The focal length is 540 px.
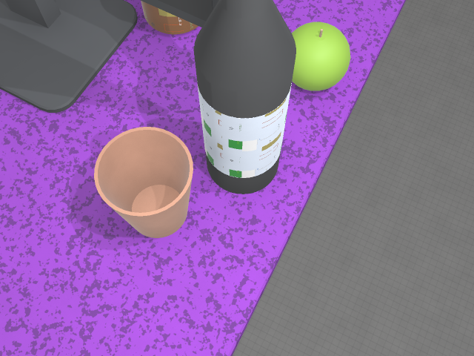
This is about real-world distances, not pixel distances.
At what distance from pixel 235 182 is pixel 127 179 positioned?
104 mm

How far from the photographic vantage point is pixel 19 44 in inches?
24.38

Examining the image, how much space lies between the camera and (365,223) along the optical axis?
151.8 cm

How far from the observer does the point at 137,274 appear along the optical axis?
517 millimetres

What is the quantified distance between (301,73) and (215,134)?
15.2 cm

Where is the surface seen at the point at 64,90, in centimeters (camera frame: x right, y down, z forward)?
(-19.0, -9.7, 59.4)

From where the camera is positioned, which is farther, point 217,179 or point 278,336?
point 278,336

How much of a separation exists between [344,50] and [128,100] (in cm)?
24.0

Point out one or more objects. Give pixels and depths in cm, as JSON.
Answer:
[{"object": "cup", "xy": [147, 179], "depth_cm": 54.1}]

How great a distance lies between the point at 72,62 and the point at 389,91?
1.290 m

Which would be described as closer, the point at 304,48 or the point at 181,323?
the point at 181,323

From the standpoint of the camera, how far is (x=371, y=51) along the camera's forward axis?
0.628 meters

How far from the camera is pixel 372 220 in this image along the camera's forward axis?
152.2 cm

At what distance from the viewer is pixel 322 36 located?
1.812 ft

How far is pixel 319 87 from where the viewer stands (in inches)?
22.51

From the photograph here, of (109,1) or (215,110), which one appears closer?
(215,110)

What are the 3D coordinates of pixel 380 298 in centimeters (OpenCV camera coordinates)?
(38.1, 32.0, 143.0)

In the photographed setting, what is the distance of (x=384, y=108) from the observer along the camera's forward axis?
5.500 feet
